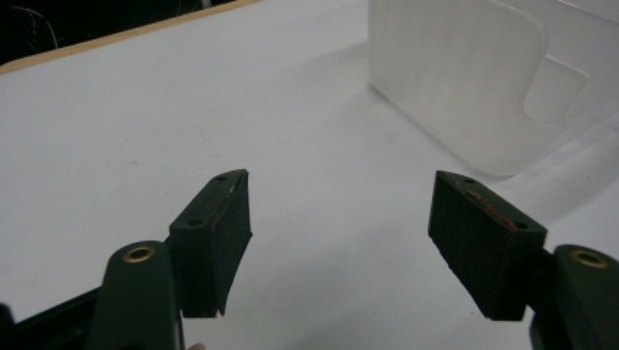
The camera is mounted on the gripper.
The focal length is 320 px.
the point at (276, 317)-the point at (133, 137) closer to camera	The point at (276, 317)
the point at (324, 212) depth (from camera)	18.0cm
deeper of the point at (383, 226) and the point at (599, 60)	The point at (599, 60)
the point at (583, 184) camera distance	18.3cm
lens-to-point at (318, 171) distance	19.9cm
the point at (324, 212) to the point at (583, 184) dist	15.2cm
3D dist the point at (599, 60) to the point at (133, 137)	32.2cm
